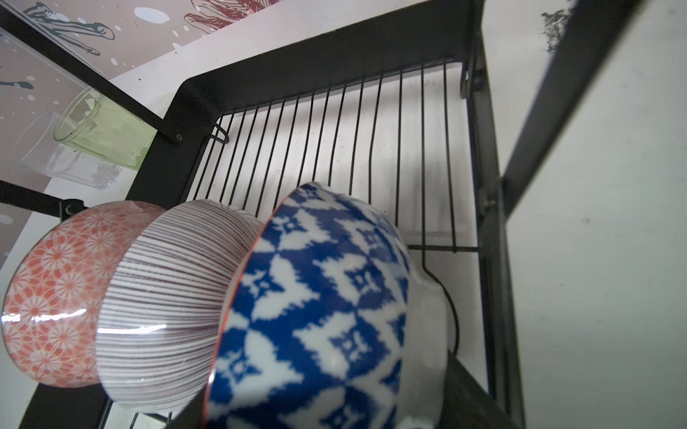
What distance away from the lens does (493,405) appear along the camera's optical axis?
64 millimetres

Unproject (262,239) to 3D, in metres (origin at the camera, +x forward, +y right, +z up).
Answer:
(0.069, -0.023, -0.008)

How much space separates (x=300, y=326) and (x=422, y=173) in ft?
0.517

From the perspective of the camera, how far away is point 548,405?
0.126 metres

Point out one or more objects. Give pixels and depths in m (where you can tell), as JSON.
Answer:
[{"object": "striped bowl", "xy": [167, 304], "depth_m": 0.101}, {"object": "pink bowl", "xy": [55, 290]}, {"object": "blue bowl", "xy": [316, 315], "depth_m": 0.060}]

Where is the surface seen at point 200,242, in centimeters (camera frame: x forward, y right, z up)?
(11.6, -6.8, -1.4)

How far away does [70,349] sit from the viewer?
0.124 meters

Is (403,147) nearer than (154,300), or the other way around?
(154,300)

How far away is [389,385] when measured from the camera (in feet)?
0.210

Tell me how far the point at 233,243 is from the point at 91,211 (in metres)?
0.103

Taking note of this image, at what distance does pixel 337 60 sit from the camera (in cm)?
21.0

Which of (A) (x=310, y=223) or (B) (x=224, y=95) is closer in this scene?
(A) (x=310, y=223)

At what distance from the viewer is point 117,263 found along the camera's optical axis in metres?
0.135

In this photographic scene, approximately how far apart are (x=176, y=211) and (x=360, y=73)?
0.592 ft

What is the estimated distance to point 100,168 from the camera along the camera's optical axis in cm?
36.6

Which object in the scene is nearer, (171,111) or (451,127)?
(451,127)

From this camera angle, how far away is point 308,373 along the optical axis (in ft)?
0.186

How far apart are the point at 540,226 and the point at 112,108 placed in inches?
17.28
